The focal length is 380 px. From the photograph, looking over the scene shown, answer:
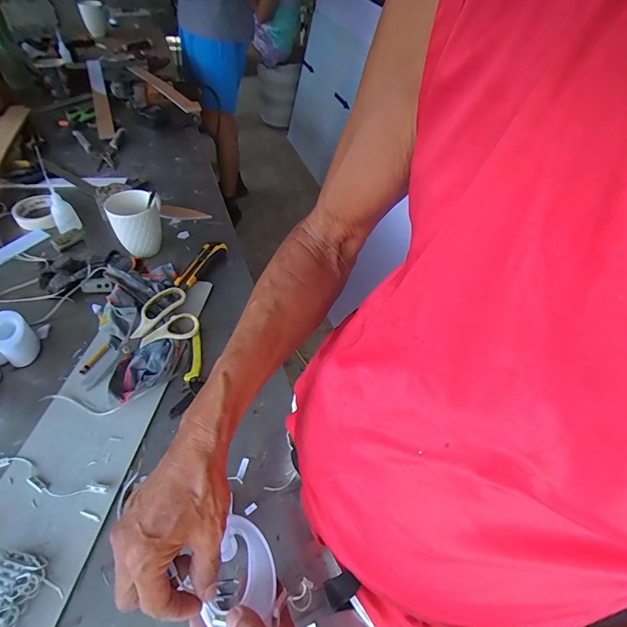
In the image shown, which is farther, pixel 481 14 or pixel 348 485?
pixel 348 485

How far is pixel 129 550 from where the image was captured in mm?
256

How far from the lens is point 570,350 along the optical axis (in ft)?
0.555

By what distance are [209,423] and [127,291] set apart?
0.391 meters

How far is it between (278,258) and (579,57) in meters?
0.276

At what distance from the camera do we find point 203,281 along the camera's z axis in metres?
0.671

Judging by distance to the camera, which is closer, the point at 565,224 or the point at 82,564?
the point at 565,224

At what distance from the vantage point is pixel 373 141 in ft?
0.920

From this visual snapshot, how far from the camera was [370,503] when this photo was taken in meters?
0.263

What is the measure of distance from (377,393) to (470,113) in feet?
0.594

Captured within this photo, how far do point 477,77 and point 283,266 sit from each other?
22.5cm

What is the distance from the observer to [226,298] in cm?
67.3

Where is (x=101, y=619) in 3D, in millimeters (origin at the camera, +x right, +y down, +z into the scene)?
(-206, 296, 364)

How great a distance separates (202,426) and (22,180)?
0.869m

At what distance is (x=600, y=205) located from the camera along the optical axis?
5.67 inches

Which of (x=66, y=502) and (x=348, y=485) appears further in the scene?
(x=66, y=502)

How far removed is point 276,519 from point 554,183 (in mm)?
430

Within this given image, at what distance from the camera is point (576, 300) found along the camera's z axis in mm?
161

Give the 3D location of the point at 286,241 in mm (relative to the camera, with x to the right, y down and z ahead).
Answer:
(-28, -74, 389)

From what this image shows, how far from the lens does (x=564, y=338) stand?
170 millimetres

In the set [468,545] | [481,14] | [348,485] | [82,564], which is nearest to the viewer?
[481,14]

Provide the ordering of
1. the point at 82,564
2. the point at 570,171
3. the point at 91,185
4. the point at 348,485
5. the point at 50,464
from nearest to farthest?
the point at 570,171 < the point at 348,485 < the point at 82,564 < the point at 50,464 < the point at 91,185

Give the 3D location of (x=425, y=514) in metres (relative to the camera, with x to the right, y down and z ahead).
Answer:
(0.073, 0.130, 0.243)
